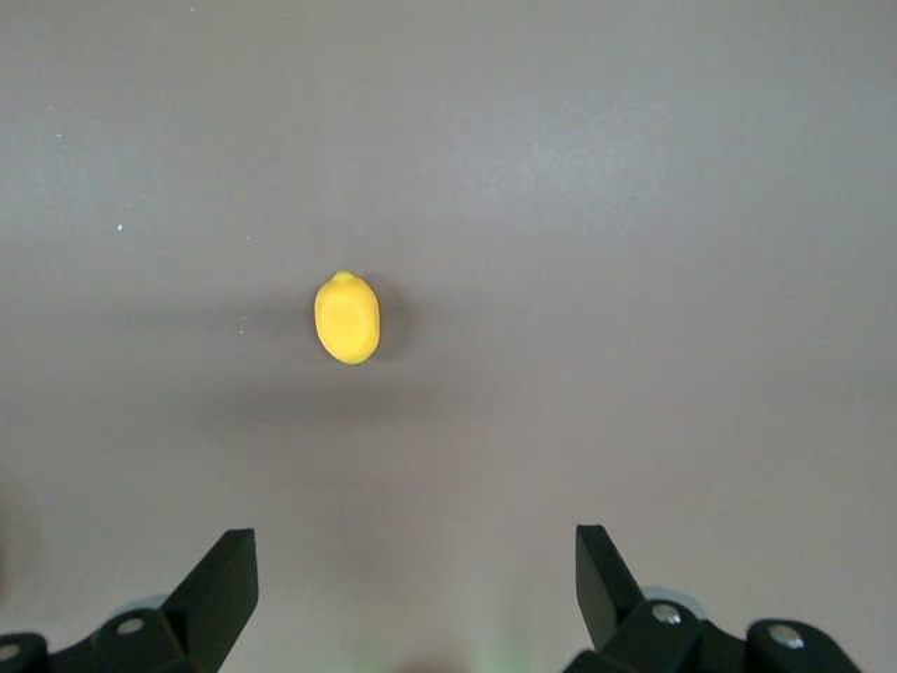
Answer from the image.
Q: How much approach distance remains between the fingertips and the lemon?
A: Something like 35.7 cm.
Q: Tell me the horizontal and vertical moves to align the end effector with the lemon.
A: Translate 8.5 cm left and 4.7 cm up.
